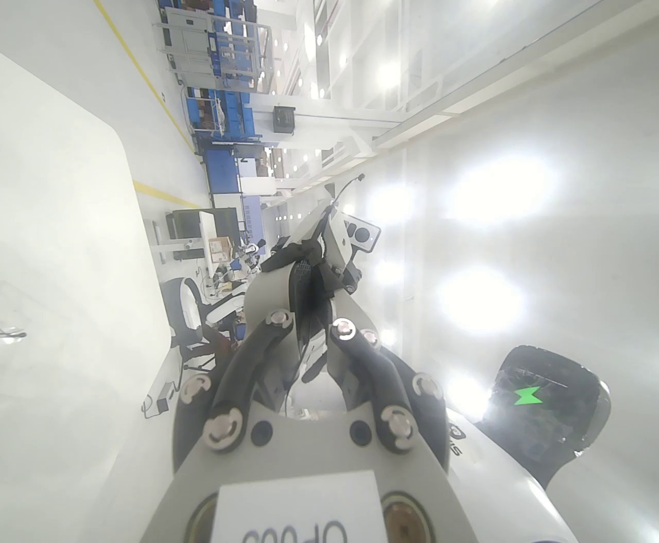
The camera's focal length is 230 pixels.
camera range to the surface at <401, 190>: 515.1 cm
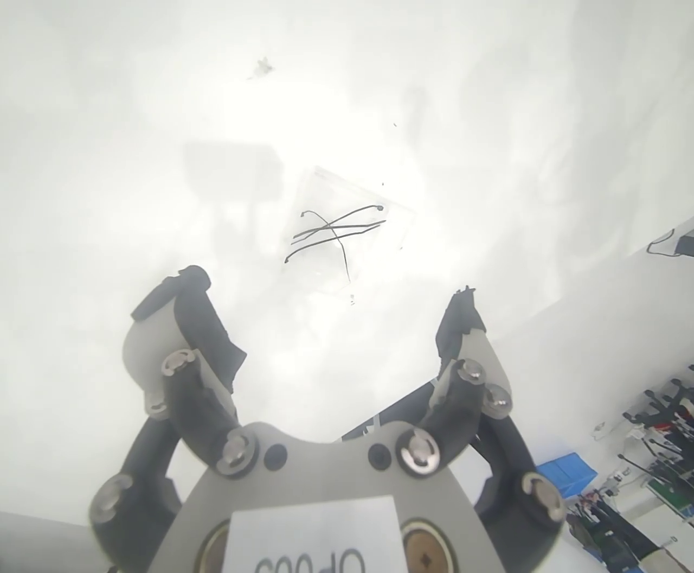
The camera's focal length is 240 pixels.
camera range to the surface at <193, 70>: 16.2 cm
